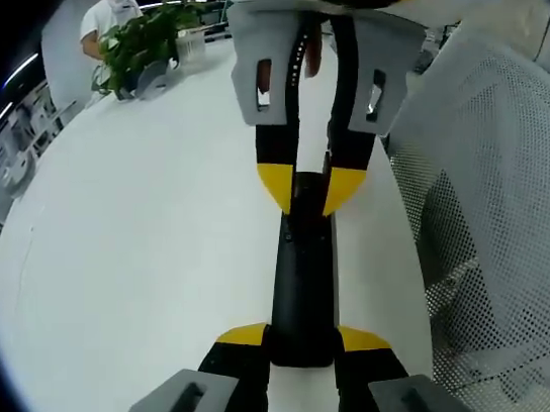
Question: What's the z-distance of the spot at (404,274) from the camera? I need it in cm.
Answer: Its depth is about 13.2 cm.

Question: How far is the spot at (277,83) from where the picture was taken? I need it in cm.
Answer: The spot at (277,83) sits about 8.5 cm away.

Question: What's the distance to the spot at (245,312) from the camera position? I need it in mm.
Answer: Roughly 127 mm from the viewpoint.

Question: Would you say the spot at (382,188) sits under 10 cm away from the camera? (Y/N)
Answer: N.

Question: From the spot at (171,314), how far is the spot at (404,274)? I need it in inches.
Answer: Approximately 6.9 in.

